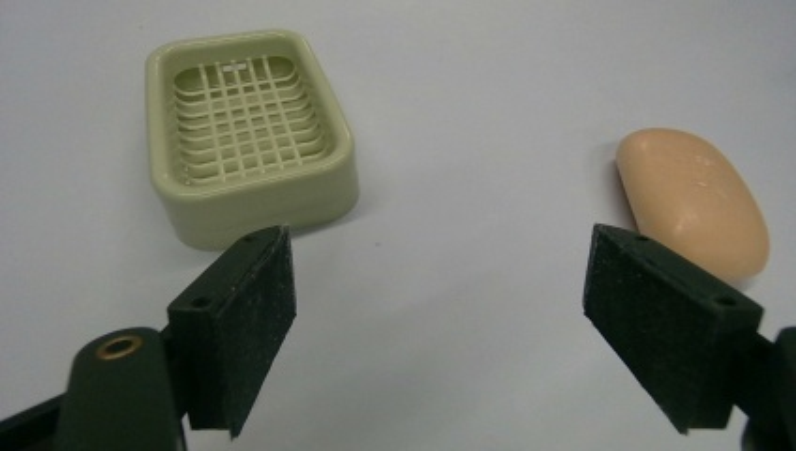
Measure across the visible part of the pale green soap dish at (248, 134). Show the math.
Real span: about 8.4 cm
Edges: (149, 151), (347, 127)
Apparent span = sqrt((347 - 149)^2 + (151 - 127)^2) = 199 px
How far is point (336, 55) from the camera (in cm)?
27.7
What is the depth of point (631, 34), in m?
0.321
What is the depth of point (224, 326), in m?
0.066
